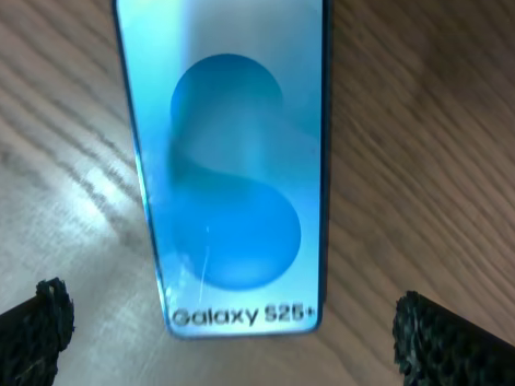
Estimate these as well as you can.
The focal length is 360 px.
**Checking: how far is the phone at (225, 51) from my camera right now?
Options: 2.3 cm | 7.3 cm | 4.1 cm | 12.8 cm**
12.8 cm

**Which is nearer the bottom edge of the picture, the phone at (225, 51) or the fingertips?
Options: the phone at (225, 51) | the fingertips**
the fingertips

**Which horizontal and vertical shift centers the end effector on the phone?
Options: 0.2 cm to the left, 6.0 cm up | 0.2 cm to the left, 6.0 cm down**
0.2 cm to the left, 6.0 cm up

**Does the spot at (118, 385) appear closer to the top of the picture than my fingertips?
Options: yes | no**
no

